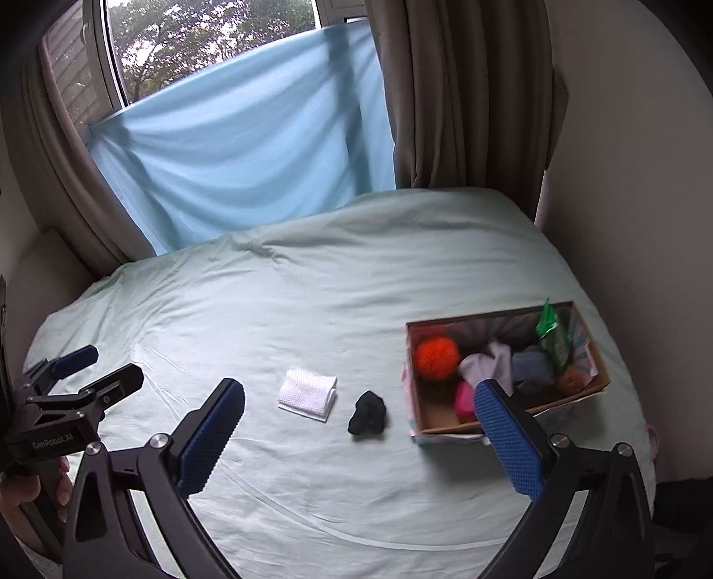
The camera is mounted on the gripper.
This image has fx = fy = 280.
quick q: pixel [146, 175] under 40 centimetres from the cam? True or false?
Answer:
False
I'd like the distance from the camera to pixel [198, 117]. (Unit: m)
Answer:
0.655
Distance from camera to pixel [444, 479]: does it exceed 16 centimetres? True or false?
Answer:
True
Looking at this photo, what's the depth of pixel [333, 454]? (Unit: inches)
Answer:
14.8
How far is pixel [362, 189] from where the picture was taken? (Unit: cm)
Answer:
96.9
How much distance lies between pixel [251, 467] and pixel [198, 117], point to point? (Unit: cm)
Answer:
101.6
